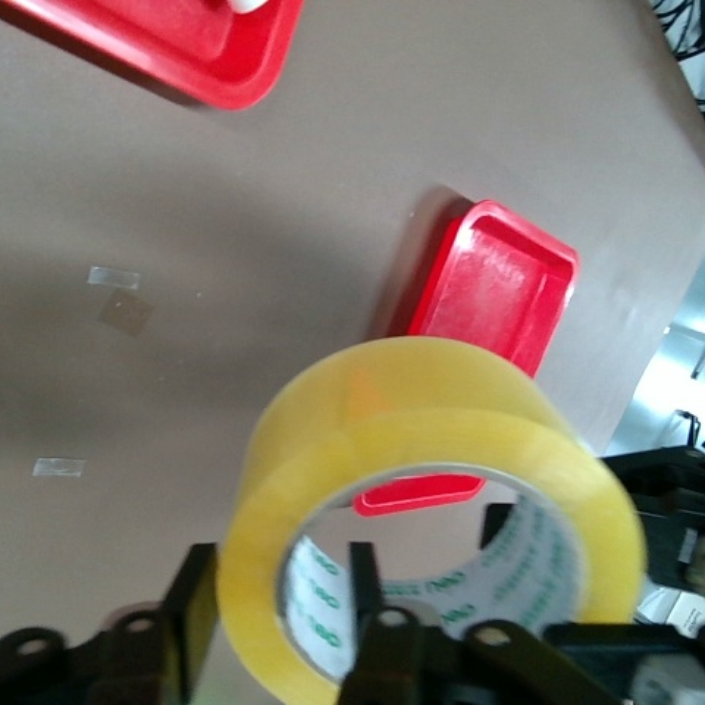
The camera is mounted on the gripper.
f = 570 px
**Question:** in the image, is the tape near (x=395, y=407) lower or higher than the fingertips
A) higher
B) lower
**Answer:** A) higher

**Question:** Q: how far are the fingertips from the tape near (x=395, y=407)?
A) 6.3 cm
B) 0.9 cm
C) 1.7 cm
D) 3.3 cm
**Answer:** A) 6.3 cm

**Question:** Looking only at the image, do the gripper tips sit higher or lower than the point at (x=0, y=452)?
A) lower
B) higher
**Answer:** A) lower

